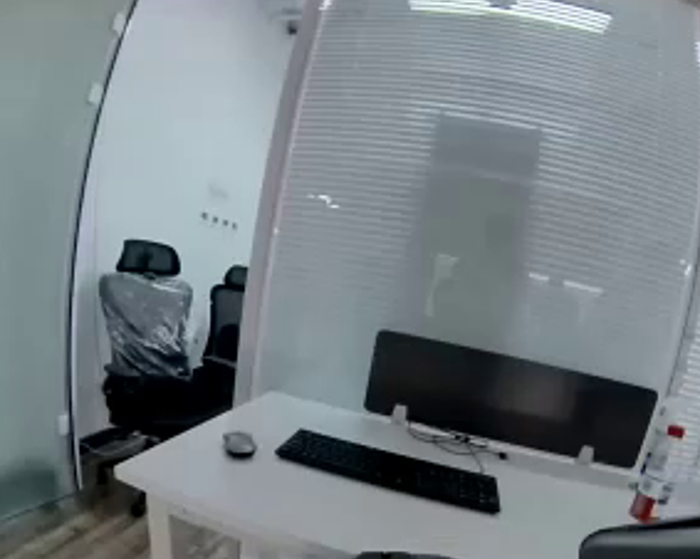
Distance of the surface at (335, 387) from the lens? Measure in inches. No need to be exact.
42 inches
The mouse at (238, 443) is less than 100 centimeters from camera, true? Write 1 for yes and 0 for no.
1
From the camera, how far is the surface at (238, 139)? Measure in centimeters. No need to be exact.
285 centimeters
